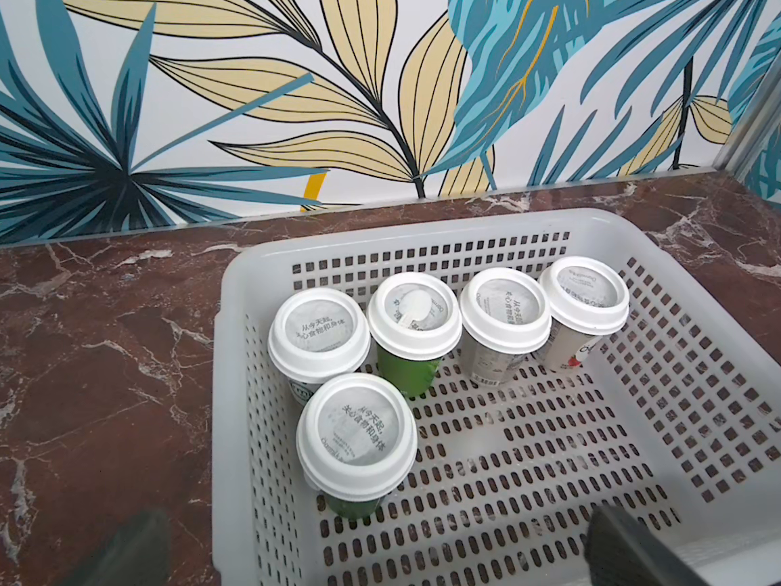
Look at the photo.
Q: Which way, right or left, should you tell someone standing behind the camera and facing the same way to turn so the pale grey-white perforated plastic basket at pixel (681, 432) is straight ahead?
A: Right.
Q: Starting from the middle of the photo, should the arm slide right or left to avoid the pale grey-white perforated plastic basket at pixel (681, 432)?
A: Left.
